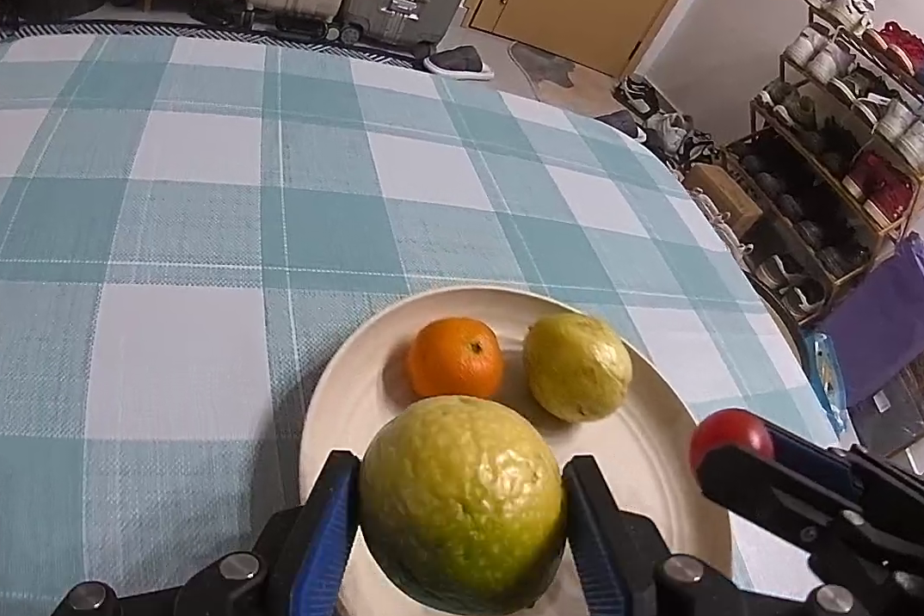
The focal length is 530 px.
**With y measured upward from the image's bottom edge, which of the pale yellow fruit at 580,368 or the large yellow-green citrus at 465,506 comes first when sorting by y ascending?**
the large yellow-green citrus

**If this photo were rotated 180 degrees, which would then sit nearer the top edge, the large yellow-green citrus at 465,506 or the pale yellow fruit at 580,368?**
the large yellow-green citrus

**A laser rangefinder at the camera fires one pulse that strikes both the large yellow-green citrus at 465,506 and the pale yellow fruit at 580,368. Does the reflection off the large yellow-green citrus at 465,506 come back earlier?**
yes

